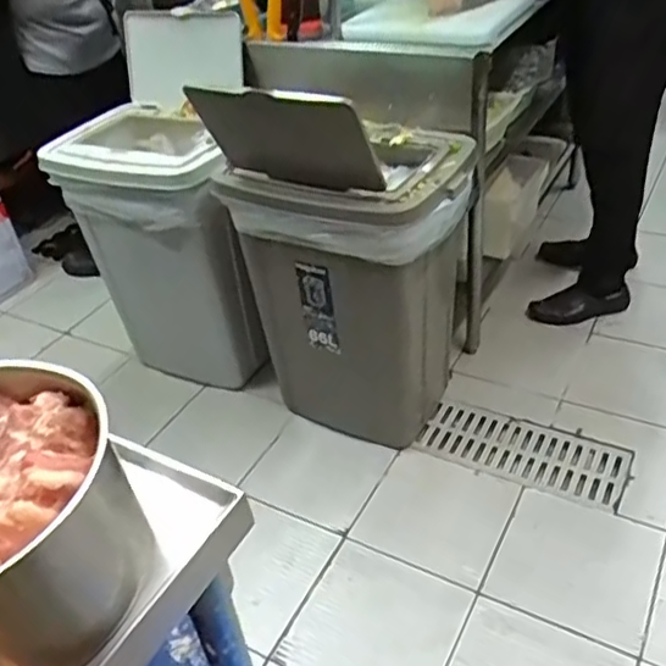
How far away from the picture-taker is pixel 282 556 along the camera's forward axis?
1456mm

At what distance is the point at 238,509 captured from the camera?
531 millimetres

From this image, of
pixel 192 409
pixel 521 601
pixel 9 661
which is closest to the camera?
pixel 9 661

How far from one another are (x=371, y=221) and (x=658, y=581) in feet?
2.93

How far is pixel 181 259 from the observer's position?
1665 millimetres

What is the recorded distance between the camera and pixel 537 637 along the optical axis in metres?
1.28

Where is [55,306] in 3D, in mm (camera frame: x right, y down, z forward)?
(-916, -87, 2274)

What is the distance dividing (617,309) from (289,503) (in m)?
1.07

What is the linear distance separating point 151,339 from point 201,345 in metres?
0.17

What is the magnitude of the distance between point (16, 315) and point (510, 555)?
1771mm

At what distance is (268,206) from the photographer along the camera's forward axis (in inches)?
52.35

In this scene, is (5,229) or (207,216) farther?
(5,229)

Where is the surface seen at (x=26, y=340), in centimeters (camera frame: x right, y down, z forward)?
(-101.0, 2.6, 226.9)

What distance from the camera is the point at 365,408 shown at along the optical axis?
1659 mm

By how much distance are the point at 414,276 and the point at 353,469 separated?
1.752 feet

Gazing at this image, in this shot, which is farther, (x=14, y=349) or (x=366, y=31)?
(x=14, y=349)

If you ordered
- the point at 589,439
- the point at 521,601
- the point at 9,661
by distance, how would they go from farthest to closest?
the point at 589,439, the point at 521,601, the point at 9,661

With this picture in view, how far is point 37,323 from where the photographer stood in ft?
7.49

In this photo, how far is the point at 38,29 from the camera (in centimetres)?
210.3

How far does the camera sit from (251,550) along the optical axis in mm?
1452

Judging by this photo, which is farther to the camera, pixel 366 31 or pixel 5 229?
pixel 5 229

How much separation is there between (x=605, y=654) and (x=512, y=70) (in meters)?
1.29

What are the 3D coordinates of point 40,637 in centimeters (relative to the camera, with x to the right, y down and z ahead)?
(-18.5, 19.3, 43.8)
